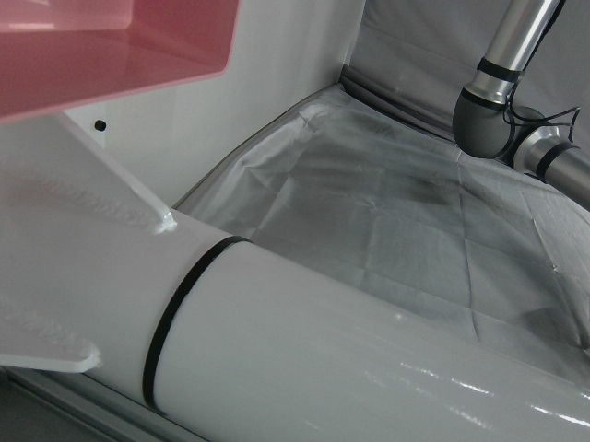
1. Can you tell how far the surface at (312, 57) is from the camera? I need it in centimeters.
100.3 centimeters.
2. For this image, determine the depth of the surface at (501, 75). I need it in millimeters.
794 millimeters.
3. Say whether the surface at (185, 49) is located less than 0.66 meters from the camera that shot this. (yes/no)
Yes.
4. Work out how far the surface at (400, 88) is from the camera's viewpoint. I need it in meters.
1.348 meters.
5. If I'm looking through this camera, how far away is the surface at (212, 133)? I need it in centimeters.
65.5 centimeters.
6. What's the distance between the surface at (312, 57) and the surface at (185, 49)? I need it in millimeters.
680 millimeters.
